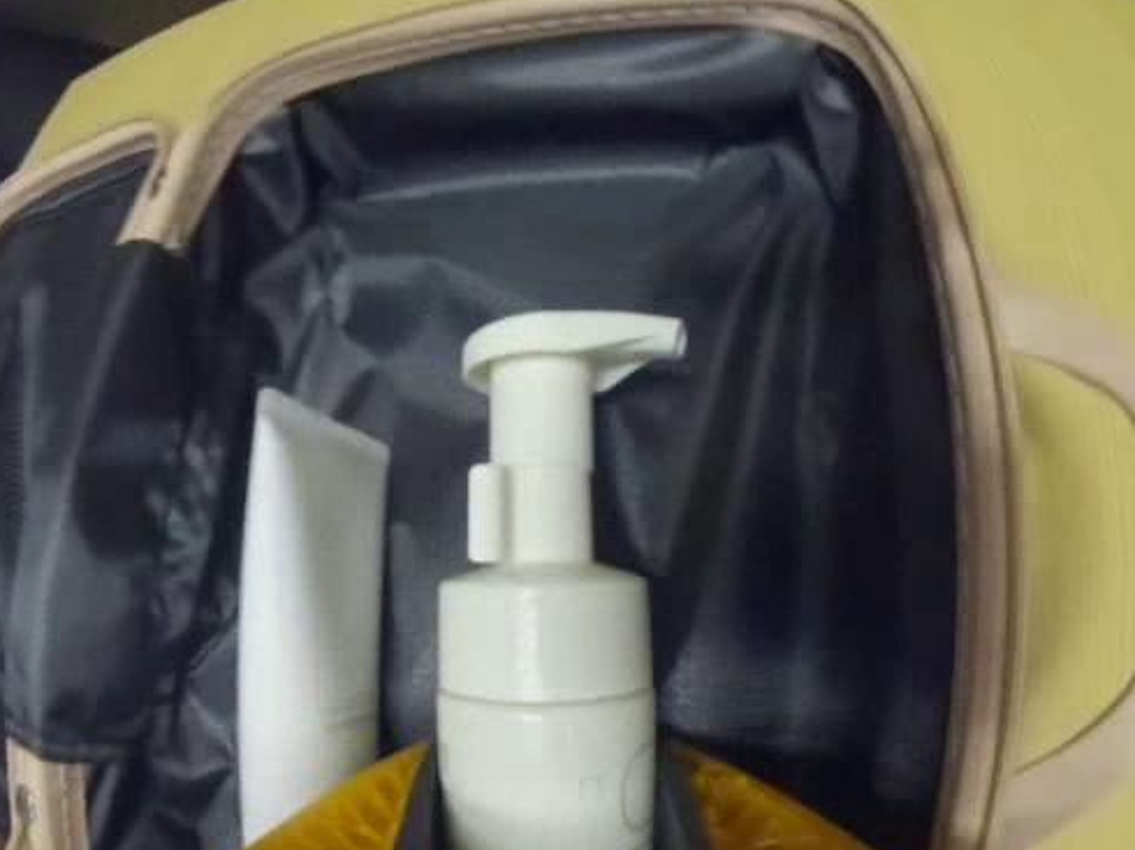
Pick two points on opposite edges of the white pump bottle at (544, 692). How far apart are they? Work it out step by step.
True size ≈ 3.7 cm
Opposite edges: (438, 687), (653, 699)
Apparent size = √((653 - 438)² + (699 - 687)²) = 215 px
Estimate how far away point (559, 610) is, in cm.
12.4
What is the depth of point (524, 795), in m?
0.115
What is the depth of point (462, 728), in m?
0.123
